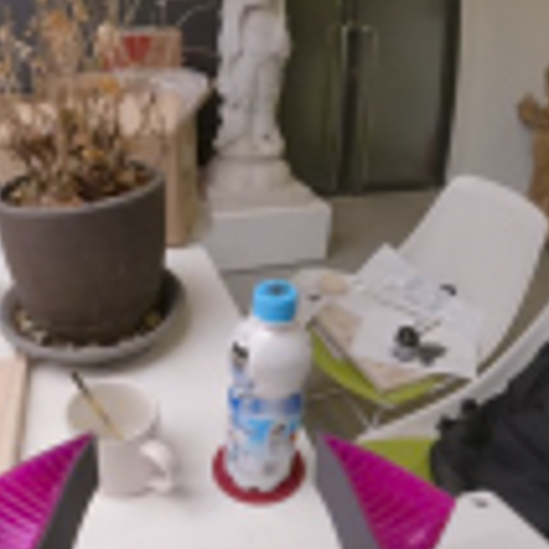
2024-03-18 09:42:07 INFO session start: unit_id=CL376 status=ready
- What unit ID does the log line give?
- The unit ID in the log line is CL376.
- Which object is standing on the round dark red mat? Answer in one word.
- Bottle
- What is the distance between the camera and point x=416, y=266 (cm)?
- 133 cm
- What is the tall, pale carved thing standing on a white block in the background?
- A white statue
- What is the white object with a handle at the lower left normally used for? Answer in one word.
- Drinking
